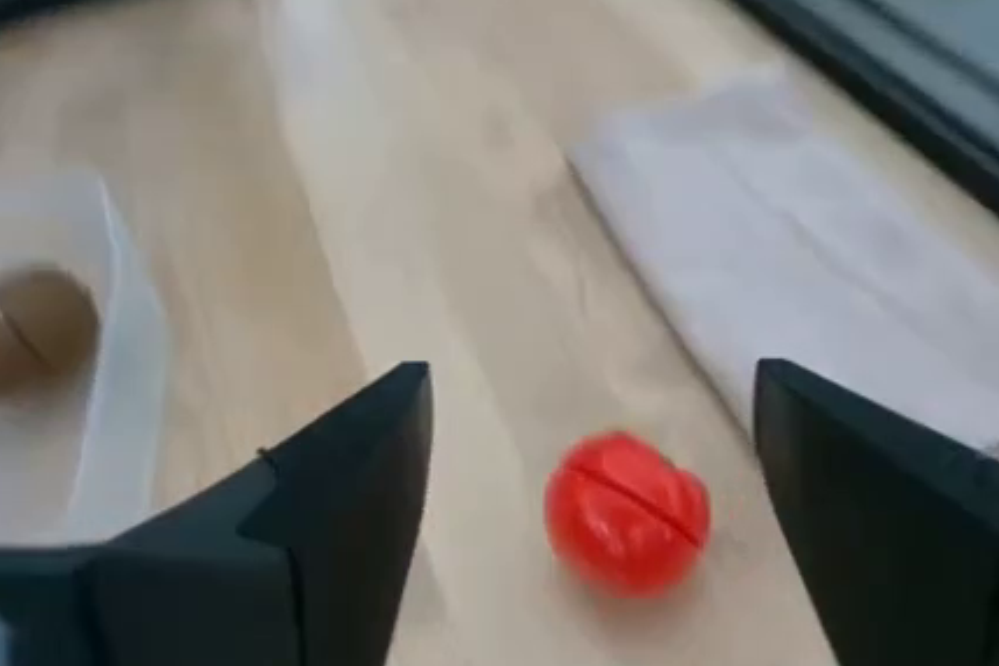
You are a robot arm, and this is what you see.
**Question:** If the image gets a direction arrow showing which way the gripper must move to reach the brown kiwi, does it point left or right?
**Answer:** left

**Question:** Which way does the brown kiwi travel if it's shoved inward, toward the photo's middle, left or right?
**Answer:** right

